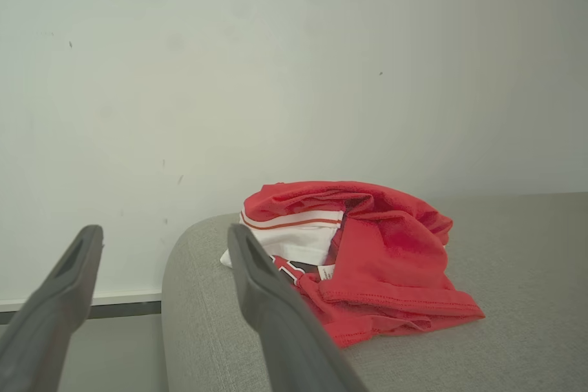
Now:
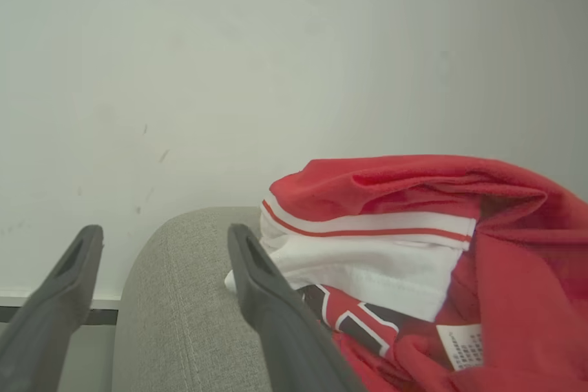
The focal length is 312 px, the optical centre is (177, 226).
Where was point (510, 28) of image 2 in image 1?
[431, 43]
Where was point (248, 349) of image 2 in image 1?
[233, 292]
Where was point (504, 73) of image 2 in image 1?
[435, 77]
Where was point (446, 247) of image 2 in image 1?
[326, 227]
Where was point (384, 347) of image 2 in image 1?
[295, 280]
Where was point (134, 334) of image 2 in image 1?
[175, 300]
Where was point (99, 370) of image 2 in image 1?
[153, 344]
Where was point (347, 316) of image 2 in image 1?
[281, 268]
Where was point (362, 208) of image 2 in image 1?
[285, 212]
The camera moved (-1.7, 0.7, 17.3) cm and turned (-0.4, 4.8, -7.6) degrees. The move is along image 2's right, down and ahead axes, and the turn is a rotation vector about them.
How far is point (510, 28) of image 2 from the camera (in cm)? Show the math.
In image 1: (431, 43)
Lens distortion: too large to triangulate
Estimated depth ≈ 41.0 cm
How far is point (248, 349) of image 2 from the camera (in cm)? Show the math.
In image 1: (233, 292)
Lens distortion: small
Corrected for the turn = (233, 292) rotated by (0.4, -4.8, 7.6) degrees = (197, 294)
Parallax in y = 294 − 349 = -55 px
Pixels from centre = 294 − 226 = 68 px
Depth = (focal length × move down − pixels from centre × move ahead) / parallax = (312 × 0.7 − 68 × 17.3) / (-55) = (218.4 − 1176.4) / (-55) = -958 / (-55) = 17.4 cm
